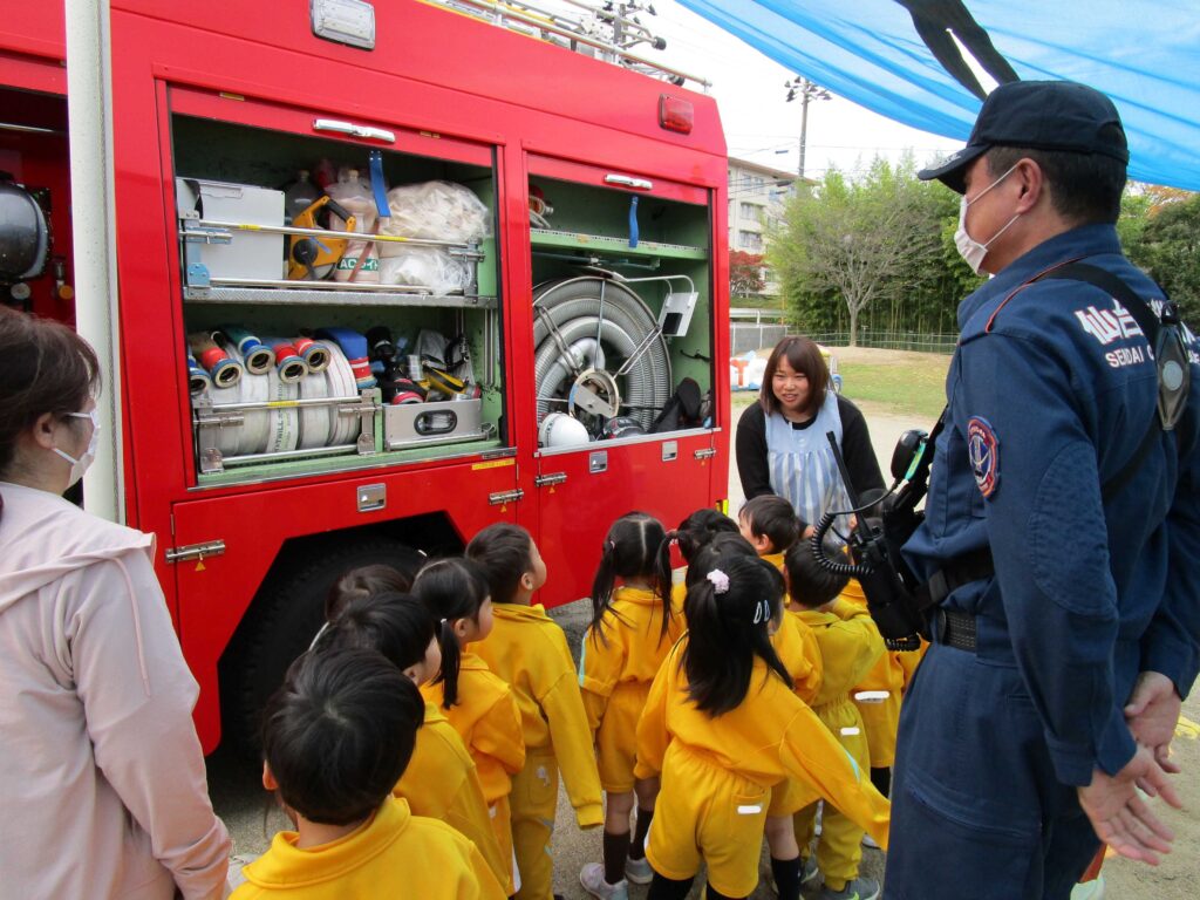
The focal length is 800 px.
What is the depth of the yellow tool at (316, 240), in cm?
301.8
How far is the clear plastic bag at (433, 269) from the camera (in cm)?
322.1
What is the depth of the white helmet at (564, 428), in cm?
378.3
